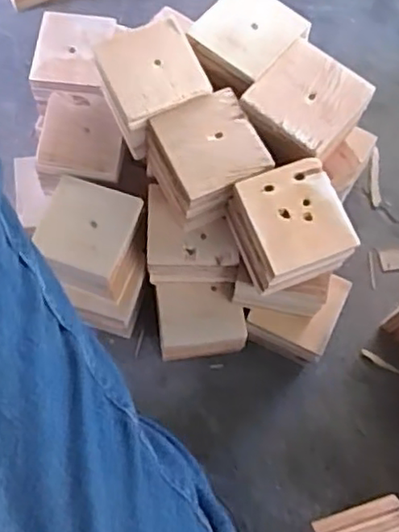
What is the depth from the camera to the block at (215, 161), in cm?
60.9
